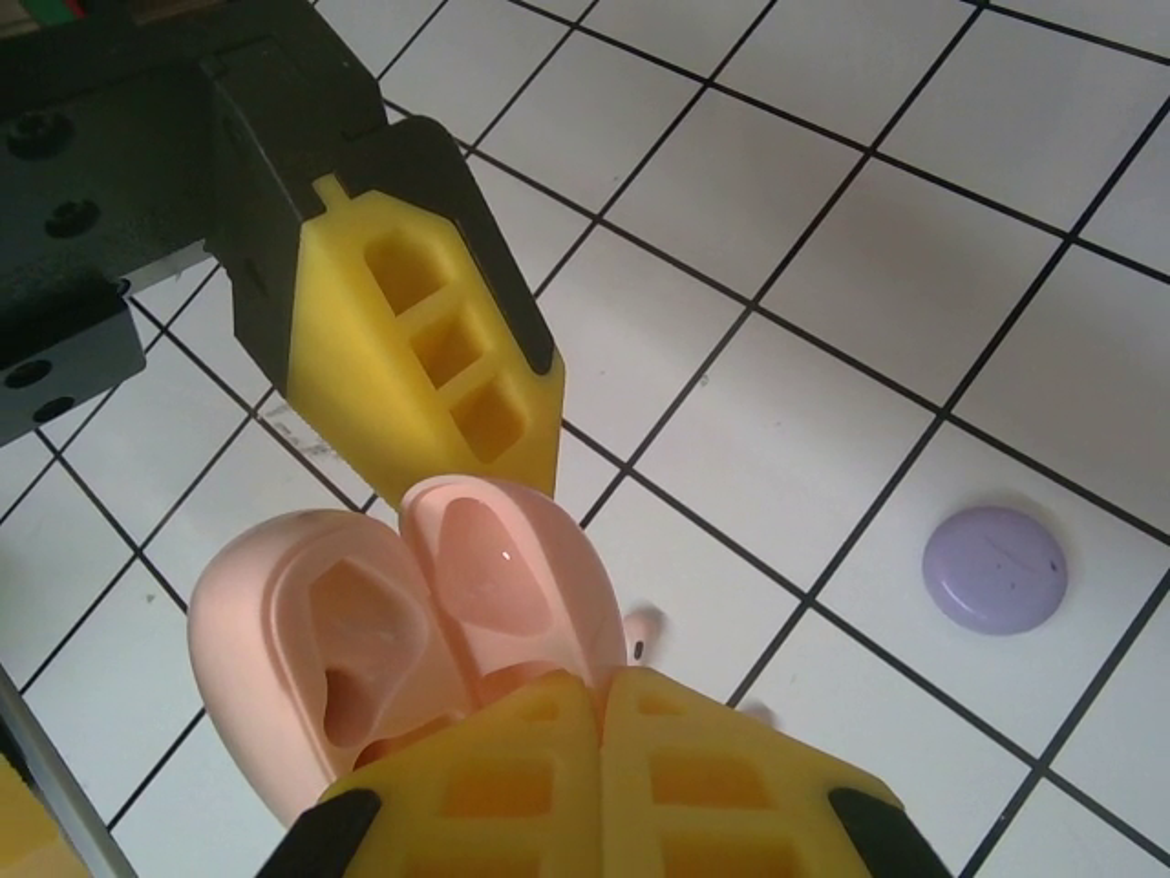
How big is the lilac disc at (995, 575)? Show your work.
Physical span ≈ 4.8 cm
Opposite edges: (995, 507), (995, 633)
Apparent span = 633 - 507 = 126 px
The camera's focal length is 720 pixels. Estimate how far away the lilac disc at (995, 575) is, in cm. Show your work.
Distance from the camera = focal length × physical span / apparent span = 720 × 4.8 / 126 = 27.4 cm
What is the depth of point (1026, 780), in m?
0.264
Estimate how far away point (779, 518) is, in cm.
31.6
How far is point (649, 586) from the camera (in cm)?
32.2
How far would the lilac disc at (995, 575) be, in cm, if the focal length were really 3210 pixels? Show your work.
Distance from the camera = focal length × physical span / apparent span = 3210 × 4.8 / 126 = 122.3 cm
